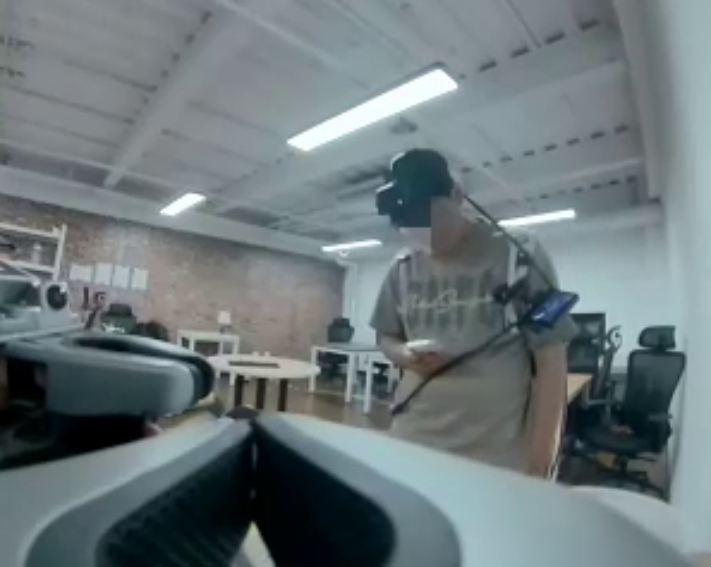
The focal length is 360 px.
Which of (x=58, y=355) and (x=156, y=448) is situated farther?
(x=58, y=355)

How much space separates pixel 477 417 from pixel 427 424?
0.139 metres

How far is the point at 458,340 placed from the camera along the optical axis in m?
0.986

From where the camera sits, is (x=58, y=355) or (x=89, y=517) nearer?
(x=89, y=517)

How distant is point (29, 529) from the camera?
0.038 m

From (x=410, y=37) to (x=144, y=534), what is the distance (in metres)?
2.819

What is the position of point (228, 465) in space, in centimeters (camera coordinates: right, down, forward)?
(-3.0, 4.8, 8.6)

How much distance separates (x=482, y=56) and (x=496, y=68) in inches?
6.29

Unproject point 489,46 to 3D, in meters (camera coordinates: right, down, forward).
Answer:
(1.053, -1.647, 2.326)

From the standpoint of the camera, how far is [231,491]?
0.089m

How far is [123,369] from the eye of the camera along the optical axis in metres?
0.142

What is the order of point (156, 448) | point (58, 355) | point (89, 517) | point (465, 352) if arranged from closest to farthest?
point (89, 517) → point (156, 448) → point (58, 355) → point (465, 352)

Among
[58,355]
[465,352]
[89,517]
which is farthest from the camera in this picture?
[465,352]

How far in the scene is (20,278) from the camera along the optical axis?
0.163 meters

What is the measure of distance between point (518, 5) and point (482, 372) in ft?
7.494

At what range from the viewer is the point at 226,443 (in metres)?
0.087

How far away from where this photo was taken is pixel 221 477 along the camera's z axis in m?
0.083

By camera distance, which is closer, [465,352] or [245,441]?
[245,441]

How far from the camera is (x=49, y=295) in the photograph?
185mm

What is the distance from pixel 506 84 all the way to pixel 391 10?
1043 mm

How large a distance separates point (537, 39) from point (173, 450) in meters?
3.081

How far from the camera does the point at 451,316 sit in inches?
38.79

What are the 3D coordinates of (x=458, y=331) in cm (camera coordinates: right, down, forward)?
(27.1, 12.7, 98.2)
